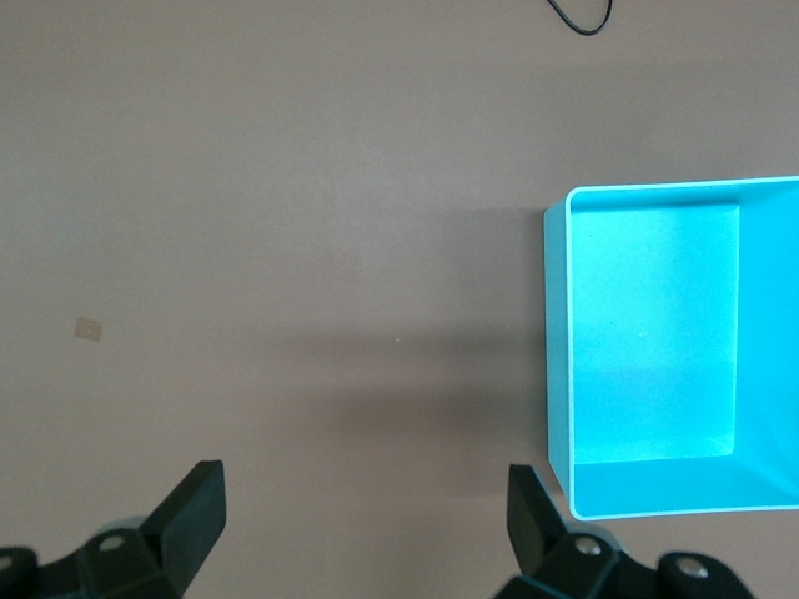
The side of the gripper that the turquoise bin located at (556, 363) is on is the right.
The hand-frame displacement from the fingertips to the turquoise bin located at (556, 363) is 17.3 cm to the right, 4.4 cm down and 33.3 cm forward.
